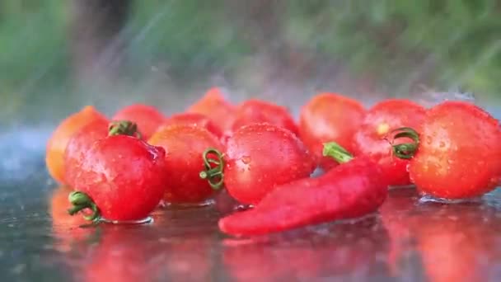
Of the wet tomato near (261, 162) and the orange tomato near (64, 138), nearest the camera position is the wet tomato.
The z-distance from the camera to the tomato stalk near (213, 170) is 23.3 inches.
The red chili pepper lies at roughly 21.3 inches from the camera.
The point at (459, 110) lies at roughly 23.1 inches from the camera.
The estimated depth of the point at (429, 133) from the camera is 23.1 inches.
